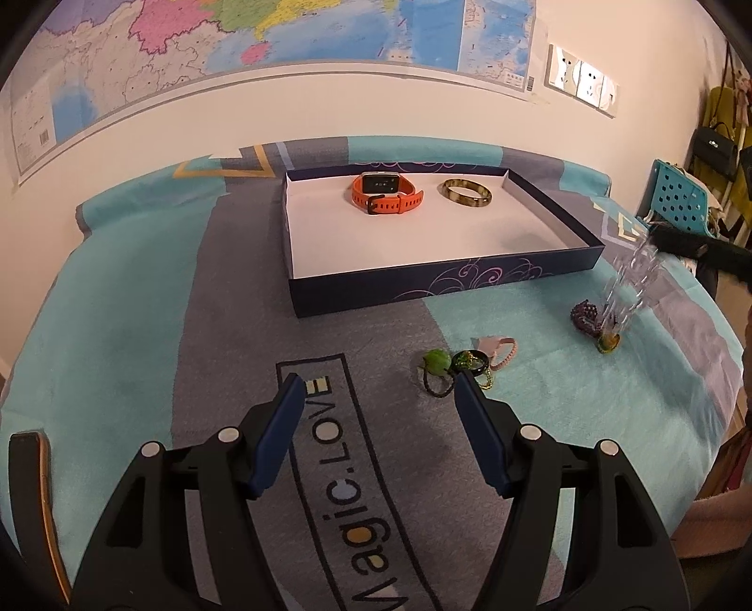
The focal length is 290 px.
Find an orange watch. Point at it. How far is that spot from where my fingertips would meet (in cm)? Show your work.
Where the fingertips would meet: at (377, 378), depth ≈ 13.1 cm
Orange watch: at (377, 198), depth ≈ 25.9 cm
Forward = object depth − fingertip depth = 25.9 − 13.1 = 12.8 cm
Right of the fingertips ≈ -0.1 cm
Down from the fingertips ≈ -13.2 cm
Distance = √(forward² + right² + down²) = √(12.8² + (-0.1)² + (-13.2)²) = 18.4 cm
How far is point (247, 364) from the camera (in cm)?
15.1
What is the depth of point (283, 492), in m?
0.104
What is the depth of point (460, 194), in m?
0.298
